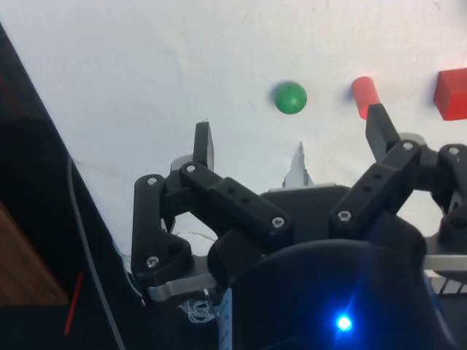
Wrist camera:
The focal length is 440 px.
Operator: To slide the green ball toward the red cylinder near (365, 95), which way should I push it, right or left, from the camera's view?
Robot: right
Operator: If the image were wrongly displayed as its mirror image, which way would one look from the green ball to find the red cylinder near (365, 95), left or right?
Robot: left
